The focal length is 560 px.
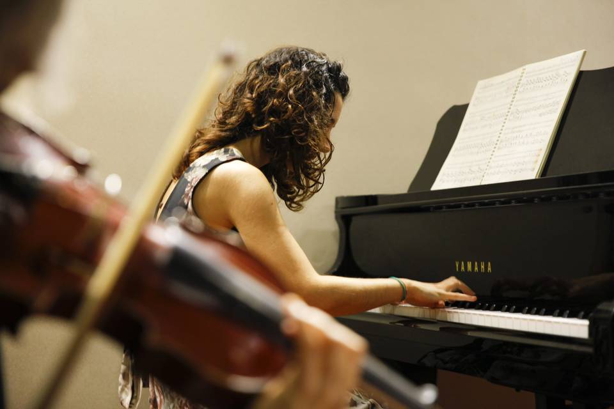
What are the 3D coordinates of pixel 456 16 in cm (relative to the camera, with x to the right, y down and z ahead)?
(84, -106, 316)

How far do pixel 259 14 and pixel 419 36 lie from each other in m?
0.94

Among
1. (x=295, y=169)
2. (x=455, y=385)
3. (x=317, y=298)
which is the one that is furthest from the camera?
(x=455, y=385)

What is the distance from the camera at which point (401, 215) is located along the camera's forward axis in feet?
6.56

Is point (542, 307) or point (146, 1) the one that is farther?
point (146, 1)

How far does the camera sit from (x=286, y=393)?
51 cm

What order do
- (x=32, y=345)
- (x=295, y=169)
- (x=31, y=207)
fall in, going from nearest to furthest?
(x=31, y=207) → (x=295, y=169) → (x=32, y=345)

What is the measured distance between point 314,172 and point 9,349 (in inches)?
56.6

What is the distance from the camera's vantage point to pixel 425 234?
1.92 meters

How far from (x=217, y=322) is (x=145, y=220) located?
0.38ft

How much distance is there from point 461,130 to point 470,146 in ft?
0.44

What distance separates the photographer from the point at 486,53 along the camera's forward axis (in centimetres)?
318

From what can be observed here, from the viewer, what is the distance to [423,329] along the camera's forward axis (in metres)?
1.61

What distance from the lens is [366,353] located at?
547mm

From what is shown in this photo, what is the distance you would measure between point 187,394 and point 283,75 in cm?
114

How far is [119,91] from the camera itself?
2.43 metres

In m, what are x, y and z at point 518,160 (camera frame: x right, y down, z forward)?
(0.73, -0.15, 1.93)

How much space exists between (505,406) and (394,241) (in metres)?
1.19

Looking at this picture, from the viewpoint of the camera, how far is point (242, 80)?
165 cm

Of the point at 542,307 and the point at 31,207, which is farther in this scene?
the point at 542,307

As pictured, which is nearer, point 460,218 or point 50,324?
point 460,218

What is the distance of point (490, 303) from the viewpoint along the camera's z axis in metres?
1.68

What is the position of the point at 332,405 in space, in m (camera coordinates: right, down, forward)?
(0.02, 0.19, 0.53)
